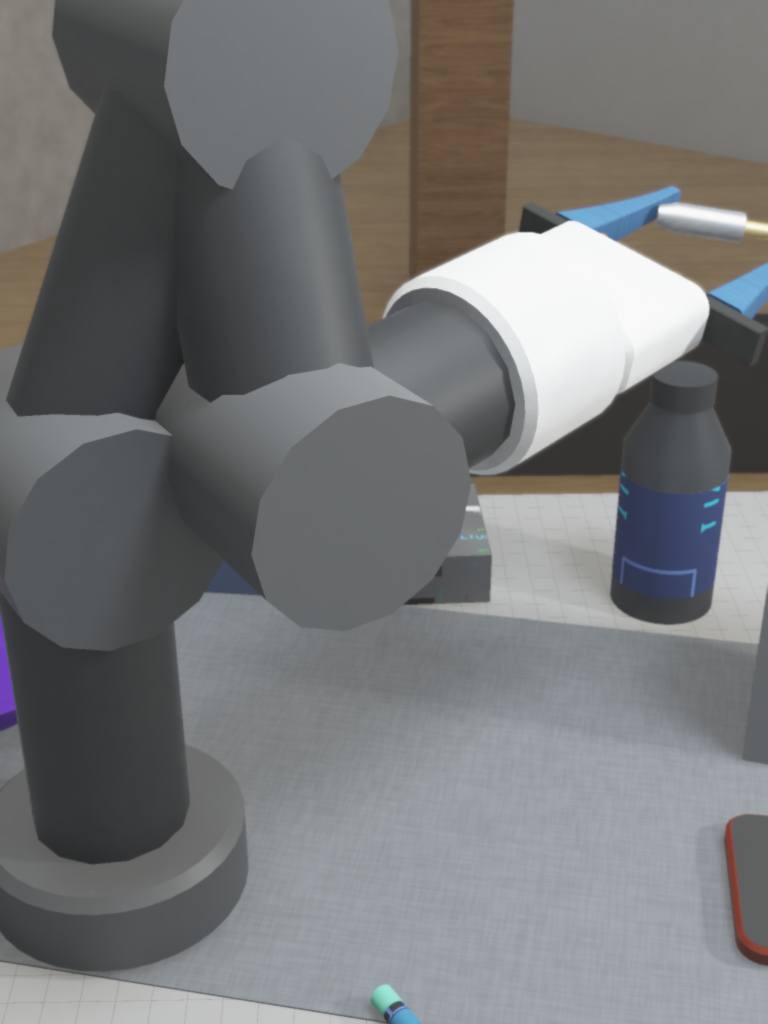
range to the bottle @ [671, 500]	667 mm
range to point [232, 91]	394 mm
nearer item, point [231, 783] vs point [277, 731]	Point [231, 783]
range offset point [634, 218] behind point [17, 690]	95 mm
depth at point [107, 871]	502 mm
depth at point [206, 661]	673 mm
